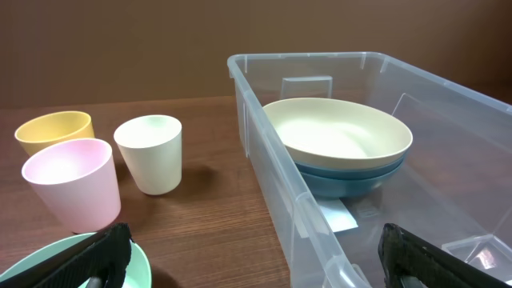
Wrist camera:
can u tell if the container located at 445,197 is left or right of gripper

Easy: right.

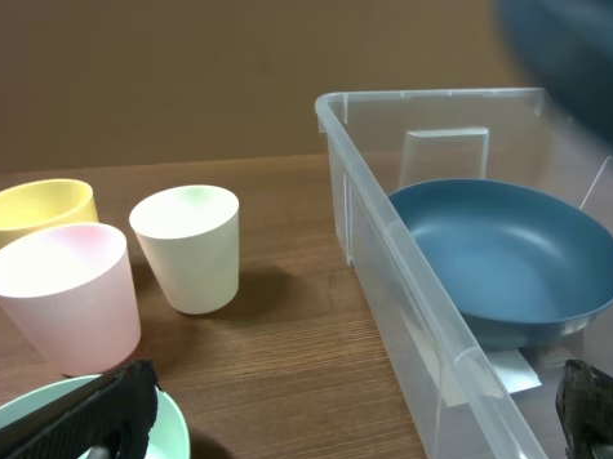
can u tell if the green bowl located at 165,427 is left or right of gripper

Easy: left.

